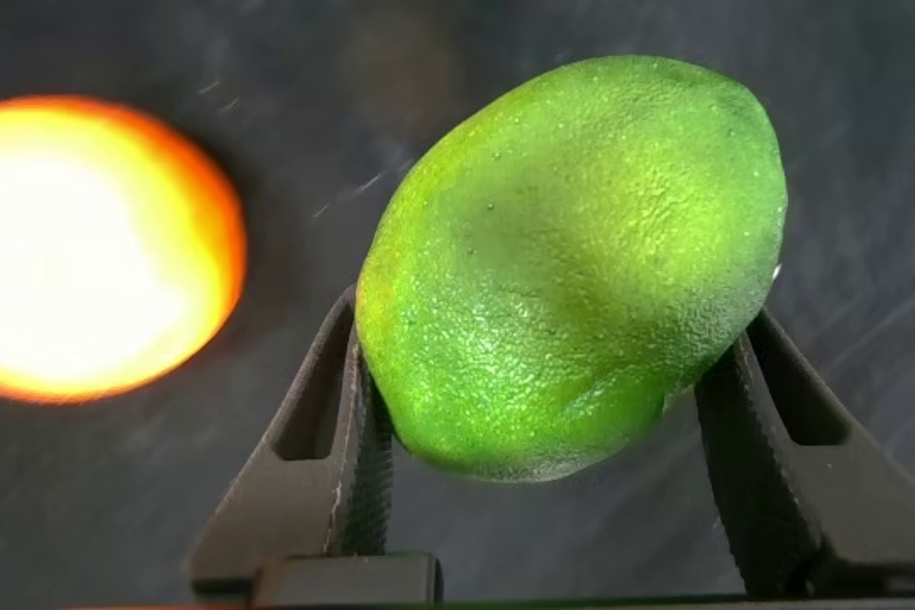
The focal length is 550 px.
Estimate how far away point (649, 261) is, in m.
0.07
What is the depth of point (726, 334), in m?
0.07
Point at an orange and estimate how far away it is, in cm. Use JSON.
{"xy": [83, 246], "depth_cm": 12.2}
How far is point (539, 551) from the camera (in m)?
0.24
